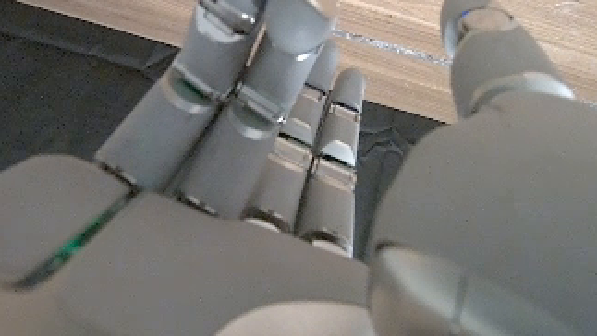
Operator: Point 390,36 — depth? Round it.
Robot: 0.40 meters
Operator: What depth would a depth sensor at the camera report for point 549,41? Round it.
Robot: 0.33 meters
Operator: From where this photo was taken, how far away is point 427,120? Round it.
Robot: 0.69 meters
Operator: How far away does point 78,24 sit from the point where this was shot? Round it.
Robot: 0.63 meters
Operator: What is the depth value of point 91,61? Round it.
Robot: 0.64 meters
